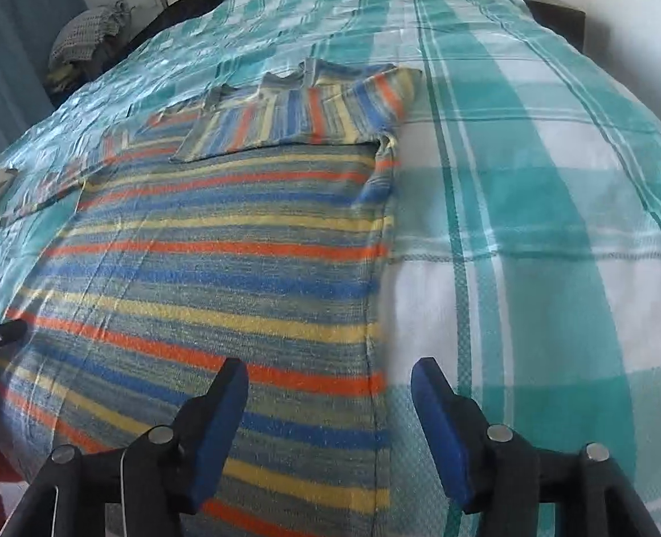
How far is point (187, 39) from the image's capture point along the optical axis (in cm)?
111.3

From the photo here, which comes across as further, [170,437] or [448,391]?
[448,391]

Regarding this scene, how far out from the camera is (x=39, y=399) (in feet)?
0.596

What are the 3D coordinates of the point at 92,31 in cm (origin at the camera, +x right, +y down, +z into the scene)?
(-149.1, -150.7, 143.2)

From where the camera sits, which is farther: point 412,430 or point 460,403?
point 412,430

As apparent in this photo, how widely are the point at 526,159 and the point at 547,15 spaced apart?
144.7 centimetres

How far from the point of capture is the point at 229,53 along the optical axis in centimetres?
67.4

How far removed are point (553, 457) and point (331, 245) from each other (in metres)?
0.174

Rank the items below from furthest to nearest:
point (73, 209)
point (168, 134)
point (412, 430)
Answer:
point (168, 134) → point (73, 209) → point (412, 430)

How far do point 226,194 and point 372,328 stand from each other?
17.5 cm

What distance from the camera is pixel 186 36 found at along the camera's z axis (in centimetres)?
118.5

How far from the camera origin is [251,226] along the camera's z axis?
0.243 metres

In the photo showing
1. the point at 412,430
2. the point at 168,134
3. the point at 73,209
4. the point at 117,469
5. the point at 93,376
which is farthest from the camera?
the point at 168,134

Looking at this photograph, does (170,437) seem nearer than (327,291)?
Yes

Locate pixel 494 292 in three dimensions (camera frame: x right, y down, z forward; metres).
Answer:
(0.090, 0.013, 0.177)

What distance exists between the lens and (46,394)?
18.3cm

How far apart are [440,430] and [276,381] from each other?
103mm

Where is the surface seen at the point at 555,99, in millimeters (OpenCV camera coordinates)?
(244, -184, 290)

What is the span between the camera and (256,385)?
0.553 feet

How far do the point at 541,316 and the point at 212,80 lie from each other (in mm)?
585

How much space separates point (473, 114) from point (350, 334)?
255 mm

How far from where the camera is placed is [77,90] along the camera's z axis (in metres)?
1.102

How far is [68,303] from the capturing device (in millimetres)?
234
